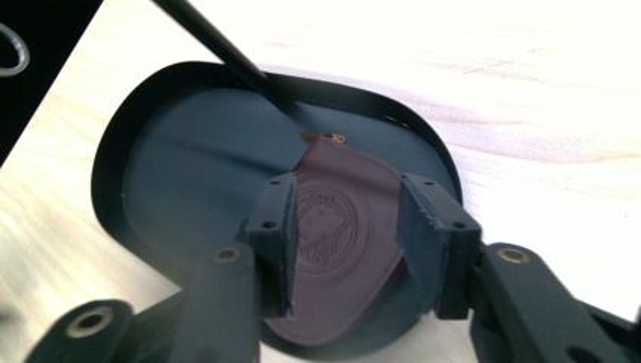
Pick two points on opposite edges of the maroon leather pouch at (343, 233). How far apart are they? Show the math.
True span ≈ 10.1 cm
Edges: (327, 341), (357, 150)
Span in the image = sqrt((357 - 327)^2 + (341 - 150)^2) = 193 px
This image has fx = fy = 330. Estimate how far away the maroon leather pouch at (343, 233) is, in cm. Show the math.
Depth = focal length * true span / span in the image = 330 * 10.1 / 193 = 17.3 cm
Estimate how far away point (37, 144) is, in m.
0.39
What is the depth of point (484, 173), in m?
0.18
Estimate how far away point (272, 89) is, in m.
0.23
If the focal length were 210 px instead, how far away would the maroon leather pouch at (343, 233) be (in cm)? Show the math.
Depth = focal length * true span / span in the image = 210 * 10.1 / 193 = 11.0 cm
